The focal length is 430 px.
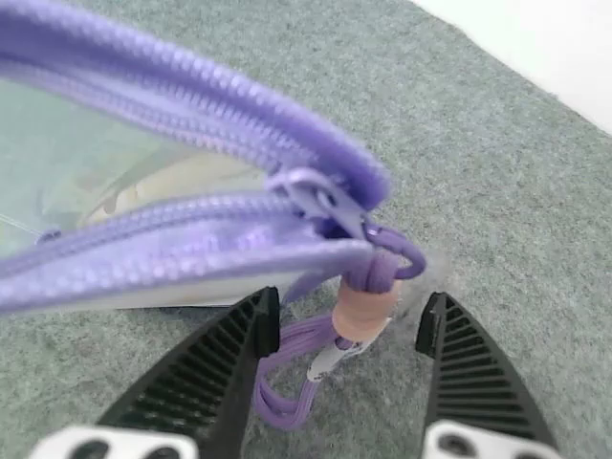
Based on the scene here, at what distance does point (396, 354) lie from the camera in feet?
0.798

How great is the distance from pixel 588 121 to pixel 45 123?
40.8cm

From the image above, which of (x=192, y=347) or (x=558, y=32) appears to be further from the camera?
(x=558, y=32)

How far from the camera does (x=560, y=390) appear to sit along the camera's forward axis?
0.792 feet

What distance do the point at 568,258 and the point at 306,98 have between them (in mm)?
216

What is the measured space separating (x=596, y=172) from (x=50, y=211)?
374mm

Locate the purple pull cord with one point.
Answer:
[382, 272]

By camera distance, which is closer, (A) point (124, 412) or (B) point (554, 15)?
(A) point (124, 412)

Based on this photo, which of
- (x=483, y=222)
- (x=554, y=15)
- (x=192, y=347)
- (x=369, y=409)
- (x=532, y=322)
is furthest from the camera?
(x=554, y=15)

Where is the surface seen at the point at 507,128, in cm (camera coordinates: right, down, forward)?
(14.9, -7.9, 33.6)

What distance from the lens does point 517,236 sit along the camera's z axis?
0.946 ft

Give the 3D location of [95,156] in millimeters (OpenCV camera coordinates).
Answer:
(-142, -48, 279)

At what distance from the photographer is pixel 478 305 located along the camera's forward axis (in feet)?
0.859

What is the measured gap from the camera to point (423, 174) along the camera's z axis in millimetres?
307

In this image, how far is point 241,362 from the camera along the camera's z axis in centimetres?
9.9

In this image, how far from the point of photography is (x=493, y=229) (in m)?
0.289

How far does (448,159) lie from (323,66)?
0.127m

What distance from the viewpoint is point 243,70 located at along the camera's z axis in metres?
0.341
